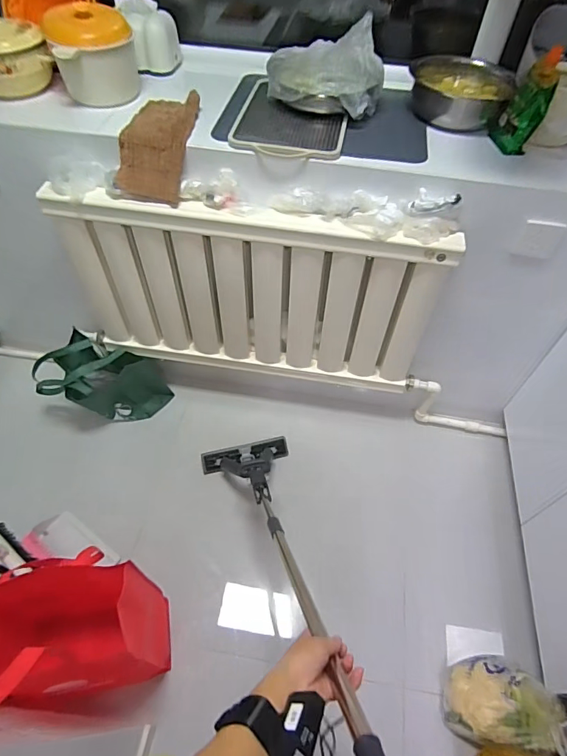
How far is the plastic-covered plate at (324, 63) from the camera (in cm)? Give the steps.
Edge pixels: (266, 66), (384, 66)
Actual size ≈ 26.9 cm
Apparent size = 384 - 266 = 118 px
Focal length ≈ 430 px
Distance from the camera = focal length · actual size / apparent size = 430 · 26.9 / 118 = 98.0 cm
